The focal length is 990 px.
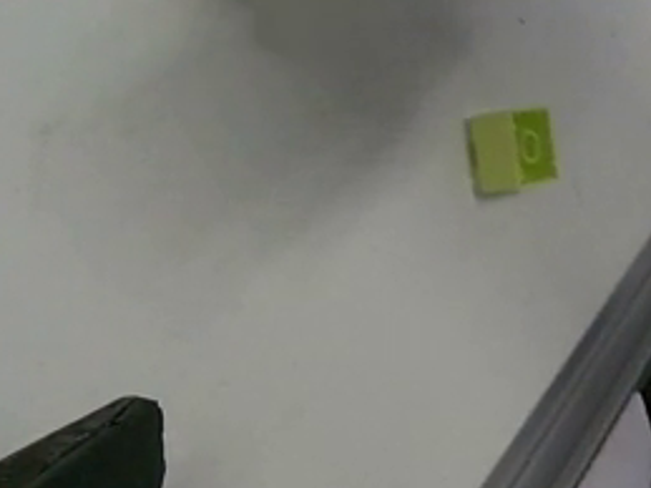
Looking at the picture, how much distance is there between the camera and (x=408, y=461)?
368 millimetres

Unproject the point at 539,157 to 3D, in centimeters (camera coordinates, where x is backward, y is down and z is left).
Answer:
(-40.8, -3.6, -8.9)

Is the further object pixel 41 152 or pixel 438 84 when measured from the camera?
pixel 438 84

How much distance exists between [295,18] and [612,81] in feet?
0.744

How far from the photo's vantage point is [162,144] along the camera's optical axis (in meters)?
0.299

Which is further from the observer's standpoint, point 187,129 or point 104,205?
point 187,129

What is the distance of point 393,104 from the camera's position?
37.6 centimetres

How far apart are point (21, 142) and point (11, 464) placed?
16.4 cm

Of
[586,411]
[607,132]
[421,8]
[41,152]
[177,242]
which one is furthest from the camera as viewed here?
[607,132]

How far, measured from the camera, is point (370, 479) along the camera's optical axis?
1.154ft

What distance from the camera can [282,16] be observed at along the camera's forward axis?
0.338 metres

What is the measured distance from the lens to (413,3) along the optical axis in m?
0.389

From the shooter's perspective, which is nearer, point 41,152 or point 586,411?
point 41,152

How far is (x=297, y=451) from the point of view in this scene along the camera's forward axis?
0.328m

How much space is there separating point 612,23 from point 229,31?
263 mm

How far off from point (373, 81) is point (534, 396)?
161mm

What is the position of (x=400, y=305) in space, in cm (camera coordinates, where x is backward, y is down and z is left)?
(-37.2, 2.3, -2.9)

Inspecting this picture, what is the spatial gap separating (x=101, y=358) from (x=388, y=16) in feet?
0.572

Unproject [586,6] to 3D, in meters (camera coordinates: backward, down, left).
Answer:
(-0.488, -0.119, -0.131)

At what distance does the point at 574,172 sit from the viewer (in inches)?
18.51

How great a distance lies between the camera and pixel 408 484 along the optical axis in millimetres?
367

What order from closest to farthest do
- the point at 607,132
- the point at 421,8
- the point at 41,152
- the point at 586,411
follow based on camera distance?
the point at 41,152 → the point at 421,8 → the point at 586,411 → the point at 607,132

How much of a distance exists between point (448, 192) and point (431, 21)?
6.8cm
